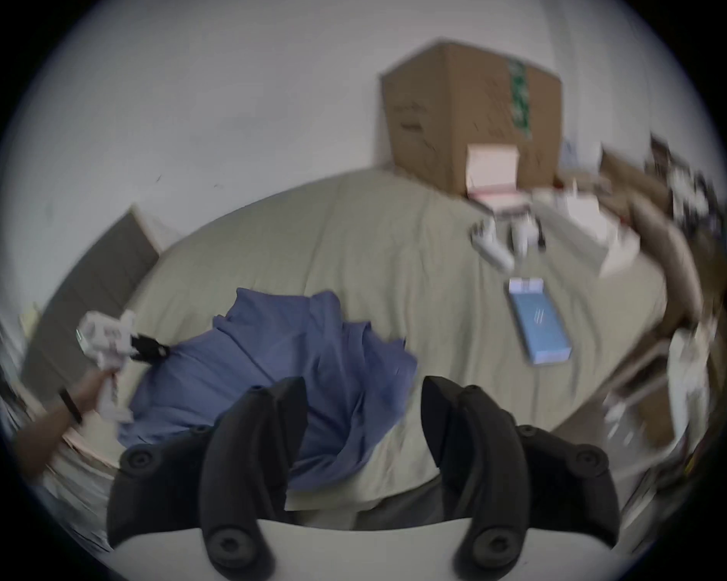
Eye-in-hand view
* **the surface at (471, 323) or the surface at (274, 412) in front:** surface at (274, 412)
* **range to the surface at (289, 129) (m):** 0.819
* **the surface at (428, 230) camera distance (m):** 0.478
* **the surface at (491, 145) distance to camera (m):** 0.485
